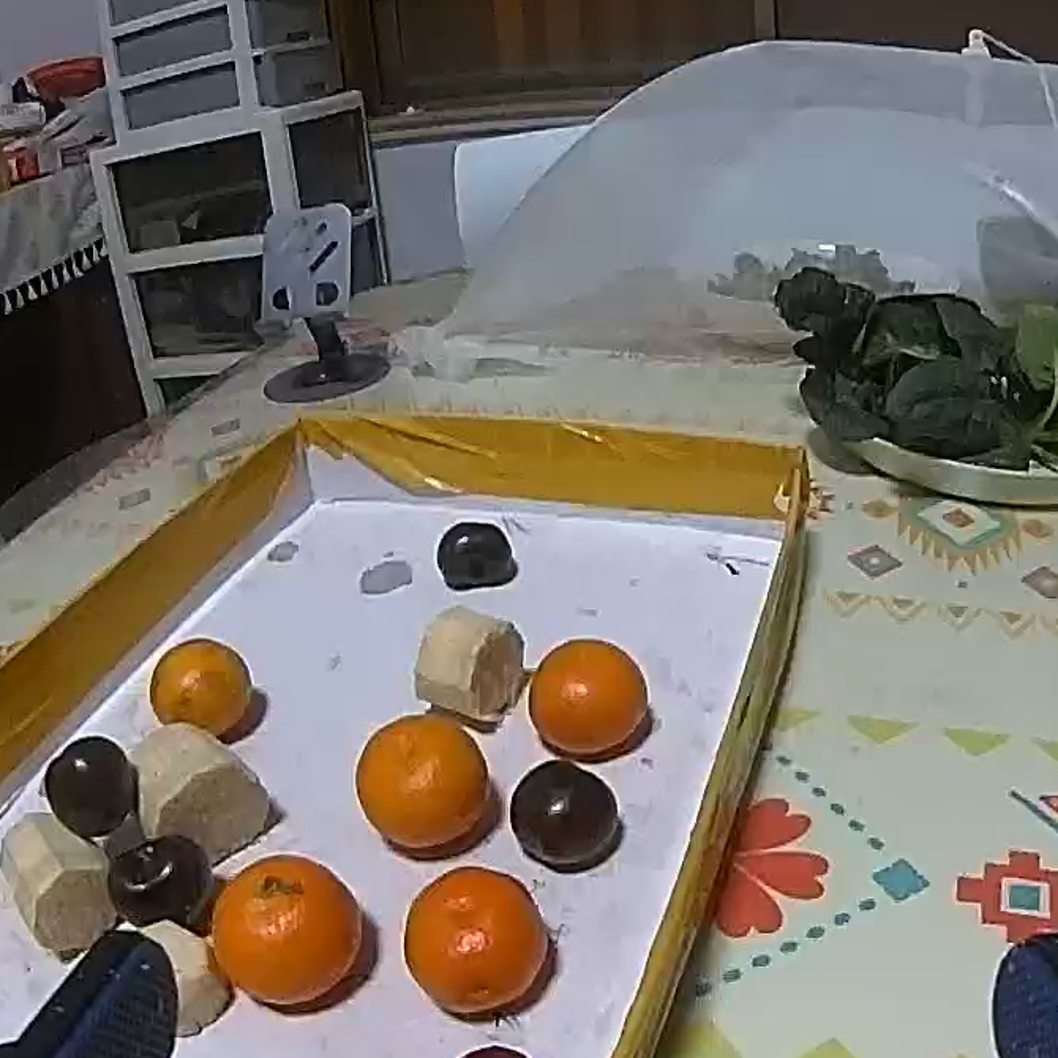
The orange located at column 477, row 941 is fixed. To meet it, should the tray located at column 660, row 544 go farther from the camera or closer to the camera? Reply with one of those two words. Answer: closer
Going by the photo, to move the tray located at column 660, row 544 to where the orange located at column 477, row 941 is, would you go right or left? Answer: left
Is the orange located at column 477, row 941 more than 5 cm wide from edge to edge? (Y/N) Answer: N
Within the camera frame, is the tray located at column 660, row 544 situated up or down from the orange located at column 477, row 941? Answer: up
